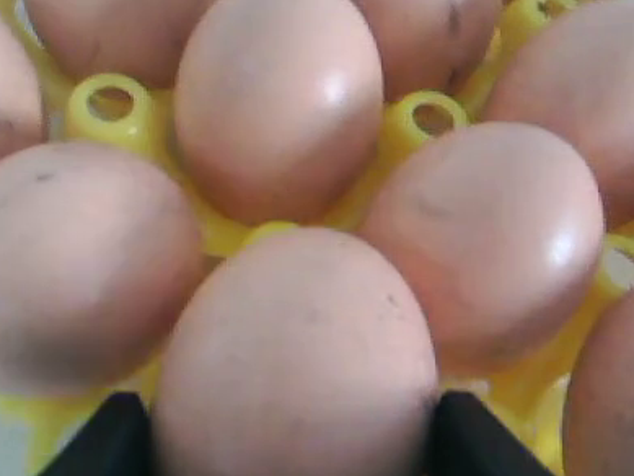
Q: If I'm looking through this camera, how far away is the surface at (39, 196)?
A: 126 mm.
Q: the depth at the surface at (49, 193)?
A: 126 mm.
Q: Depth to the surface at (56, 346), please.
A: 125 mm.
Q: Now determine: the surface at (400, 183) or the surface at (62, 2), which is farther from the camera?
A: The surface at (62, 2).
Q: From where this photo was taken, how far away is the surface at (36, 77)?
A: 168 mm.
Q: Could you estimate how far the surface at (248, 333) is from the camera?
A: 102 mm.
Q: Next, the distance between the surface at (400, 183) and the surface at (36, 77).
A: 82 mm.
